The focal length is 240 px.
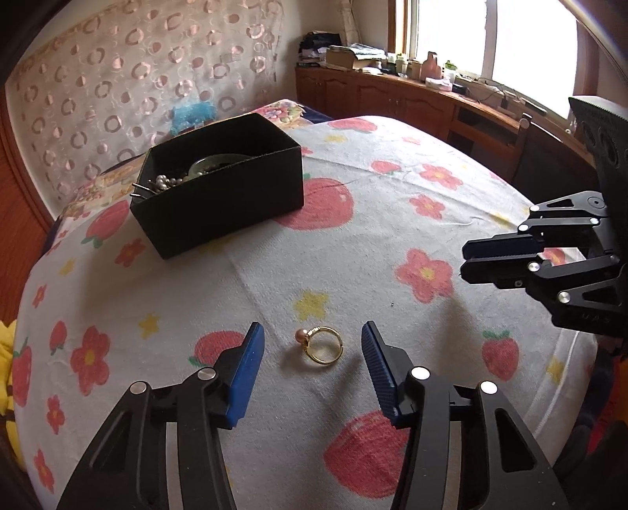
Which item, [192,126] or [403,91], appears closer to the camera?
[403,91]

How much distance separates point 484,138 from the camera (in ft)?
2.714

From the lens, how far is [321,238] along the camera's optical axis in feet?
0.579

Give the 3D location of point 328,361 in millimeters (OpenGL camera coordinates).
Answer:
(8, -50, -119)

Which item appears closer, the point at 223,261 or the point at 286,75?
the point at 223,261

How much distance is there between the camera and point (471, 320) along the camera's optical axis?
0.430 feet

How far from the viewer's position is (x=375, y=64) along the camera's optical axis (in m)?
1.210

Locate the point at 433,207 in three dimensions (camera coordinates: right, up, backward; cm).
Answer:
(11.2, 5.6, -20.1)

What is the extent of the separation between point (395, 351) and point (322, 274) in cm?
8.0

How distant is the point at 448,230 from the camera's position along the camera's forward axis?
0.182 m

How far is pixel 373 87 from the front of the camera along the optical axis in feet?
3.904

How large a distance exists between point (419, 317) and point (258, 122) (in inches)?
9.46

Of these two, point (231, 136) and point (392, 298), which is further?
point (231, 136)

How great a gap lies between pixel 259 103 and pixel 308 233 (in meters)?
2.097

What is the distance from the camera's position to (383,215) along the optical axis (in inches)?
7.58

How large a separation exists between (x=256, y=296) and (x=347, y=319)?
5.7cm

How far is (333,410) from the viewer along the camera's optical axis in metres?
0.105
